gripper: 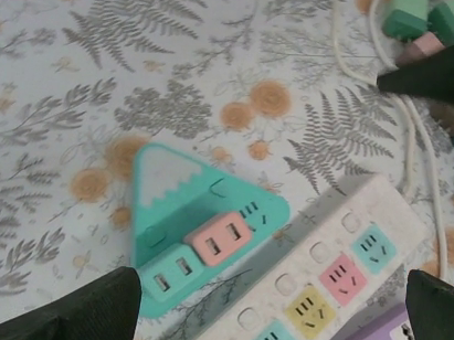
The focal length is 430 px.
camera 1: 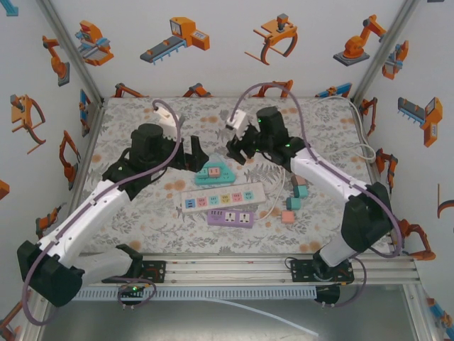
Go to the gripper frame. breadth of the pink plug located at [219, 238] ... 2.8 cm
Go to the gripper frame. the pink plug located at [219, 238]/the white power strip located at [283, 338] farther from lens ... the white power strip
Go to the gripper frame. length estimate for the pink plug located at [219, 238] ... 4.1 cm
